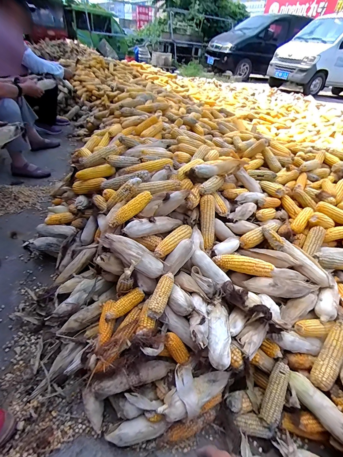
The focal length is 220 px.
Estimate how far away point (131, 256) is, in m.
0.626
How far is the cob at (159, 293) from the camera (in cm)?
60.8
